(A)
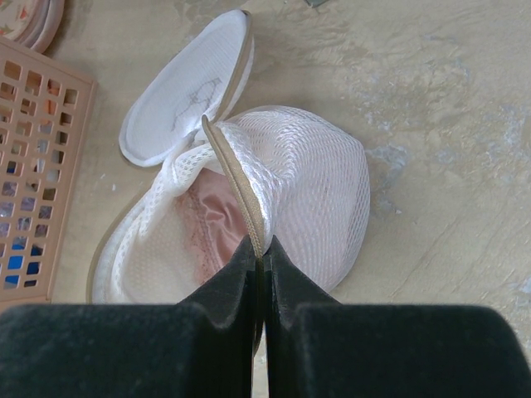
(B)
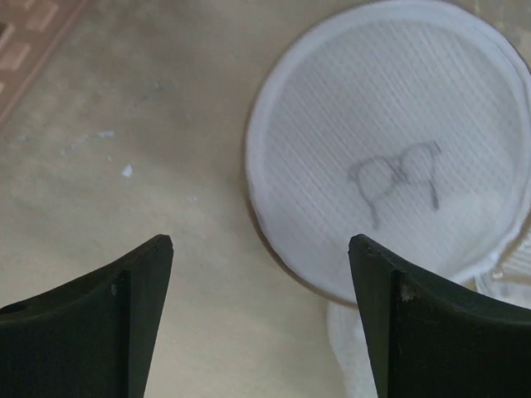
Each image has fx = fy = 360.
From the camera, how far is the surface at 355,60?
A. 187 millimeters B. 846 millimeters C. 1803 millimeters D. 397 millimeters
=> A
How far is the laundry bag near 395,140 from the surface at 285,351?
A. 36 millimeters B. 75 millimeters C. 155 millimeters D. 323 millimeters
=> C
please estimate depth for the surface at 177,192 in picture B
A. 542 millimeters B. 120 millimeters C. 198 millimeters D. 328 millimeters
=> C
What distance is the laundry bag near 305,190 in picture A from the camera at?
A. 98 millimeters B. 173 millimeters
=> B
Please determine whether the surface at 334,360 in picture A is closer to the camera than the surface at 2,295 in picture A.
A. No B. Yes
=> B
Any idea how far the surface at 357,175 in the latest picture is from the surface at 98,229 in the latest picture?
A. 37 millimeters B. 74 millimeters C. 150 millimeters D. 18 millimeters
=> C
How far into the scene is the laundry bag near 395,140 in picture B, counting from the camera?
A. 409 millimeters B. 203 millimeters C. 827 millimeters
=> B
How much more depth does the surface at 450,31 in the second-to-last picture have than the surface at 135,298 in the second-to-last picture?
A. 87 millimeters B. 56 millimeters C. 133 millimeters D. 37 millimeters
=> A
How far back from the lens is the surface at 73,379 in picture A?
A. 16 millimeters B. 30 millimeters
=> B
